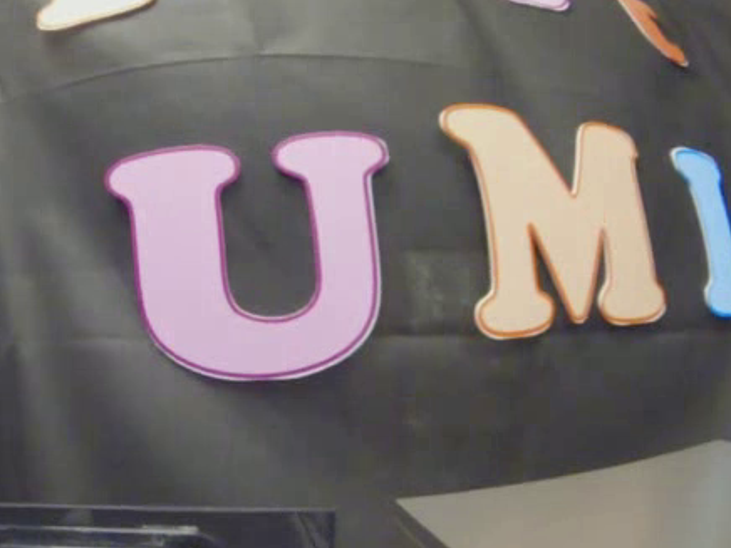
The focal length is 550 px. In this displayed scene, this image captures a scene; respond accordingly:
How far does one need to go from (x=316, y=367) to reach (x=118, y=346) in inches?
8.15

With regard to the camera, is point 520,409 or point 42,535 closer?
point 42,535

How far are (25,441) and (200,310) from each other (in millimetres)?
248

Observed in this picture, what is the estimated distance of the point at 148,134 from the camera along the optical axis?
0.564 m

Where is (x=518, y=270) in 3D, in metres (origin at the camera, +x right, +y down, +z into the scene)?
(0.177, -0.012, 0.609)

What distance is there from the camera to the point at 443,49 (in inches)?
25.85

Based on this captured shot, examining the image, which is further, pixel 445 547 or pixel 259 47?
pixel 259 47

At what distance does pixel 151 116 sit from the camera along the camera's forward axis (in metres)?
0.568

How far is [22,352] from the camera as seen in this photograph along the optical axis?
18.95 inches

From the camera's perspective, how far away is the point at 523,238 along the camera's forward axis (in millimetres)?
616

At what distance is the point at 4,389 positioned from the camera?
462mm

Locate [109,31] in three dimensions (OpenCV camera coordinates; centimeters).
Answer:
(-26.7, -36.4, 58.0)

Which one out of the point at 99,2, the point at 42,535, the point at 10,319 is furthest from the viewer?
the point at 99,2

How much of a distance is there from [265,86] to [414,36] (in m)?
0.223

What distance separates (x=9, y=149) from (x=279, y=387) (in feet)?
1.406

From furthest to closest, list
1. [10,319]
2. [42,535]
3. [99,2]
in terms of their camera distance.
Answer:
[99,2] → [10,319] → [42,535]

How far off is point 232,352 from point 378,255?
19.2cm

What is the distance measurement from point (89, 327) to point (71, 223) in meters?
0.134

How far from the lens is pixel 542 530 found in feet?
0.886

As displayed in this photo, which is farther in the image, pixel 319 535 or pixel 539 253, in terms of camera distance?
pixel 539 253

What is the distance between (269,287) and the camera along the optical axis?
1.839 feet

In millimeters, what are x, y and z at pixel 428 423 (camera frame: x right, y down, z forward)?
(74, 171, 568)

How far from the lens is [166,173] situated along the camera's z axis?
0.559 m
